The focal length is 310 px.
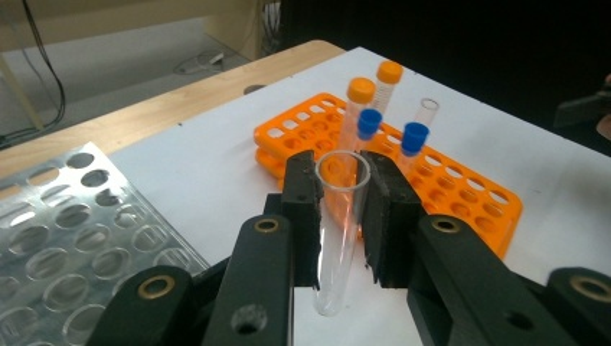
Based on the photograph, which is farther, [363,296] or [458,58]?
[458,58]

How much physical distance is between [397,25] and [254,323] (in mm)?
1315

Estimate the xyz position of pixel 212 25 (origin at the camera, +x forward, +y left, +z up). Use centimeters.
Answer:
(204.3, 60.8, 97.0)

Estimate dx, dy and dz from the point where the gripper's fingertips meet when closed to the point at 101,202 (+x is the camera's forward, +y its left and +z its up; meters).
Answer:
(0.092, 0.143, -0.017)

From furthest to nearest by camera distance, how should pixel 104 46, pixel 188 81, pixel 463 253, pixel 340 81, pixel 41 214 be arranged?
pixel 104 46, pixel 188 81, pixel 340 81, pixel 41 214, pixel 463 253

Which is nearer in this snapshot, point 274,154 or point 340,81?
point 274,154

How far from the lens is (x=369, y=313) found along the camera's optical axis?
0.248 metres

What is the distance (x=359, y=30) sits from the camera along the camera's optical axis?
130.8cm

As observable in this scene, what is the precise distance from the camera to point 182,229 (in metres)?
0.281

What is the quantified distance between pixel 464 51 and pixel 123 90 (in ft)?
5.151

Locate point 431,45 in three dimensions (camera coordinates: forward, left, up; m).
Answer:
(1.109, -0.450, 0.455)

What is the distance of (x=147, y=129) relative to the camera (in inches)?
15.88

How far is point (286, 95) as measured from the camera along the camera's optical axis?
0.459 meters

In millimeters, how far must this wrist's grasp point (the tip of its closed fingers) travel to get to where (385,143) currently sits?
229

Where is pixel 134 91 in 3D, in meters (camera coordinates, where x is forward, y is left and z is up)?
(1.594, 0.874, 0.418)

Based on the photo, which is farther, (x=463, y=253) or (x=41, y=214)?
(x=41, y=214)

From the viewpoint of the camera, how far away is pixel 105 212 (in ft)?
0.652

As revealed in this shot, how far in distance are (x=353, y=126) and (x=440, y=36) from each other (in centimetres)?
102.0

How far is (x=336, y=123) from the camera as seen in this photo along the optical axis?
1.120 feet

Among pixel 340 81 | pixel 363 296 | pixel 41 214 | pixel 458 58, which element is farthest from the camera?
pixel 458 58

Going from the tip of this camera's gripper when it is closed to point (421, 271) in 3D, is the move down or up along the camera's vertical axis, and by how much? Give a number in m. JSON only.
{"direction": "down", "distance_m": 0.022}

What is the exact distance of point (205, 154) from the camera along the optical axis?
0.352 m

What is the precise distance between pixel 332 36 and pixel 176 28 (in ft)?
4.412

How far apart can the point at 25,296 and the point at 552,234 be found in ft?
1.438

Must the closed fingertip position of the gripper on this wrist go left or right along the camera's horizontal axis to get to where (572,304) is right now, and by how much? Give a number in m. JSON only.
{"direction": "right", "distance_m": 0.037}

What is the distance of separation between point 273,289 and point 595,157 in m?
0.557

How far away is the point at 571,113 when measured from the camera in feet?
1.045
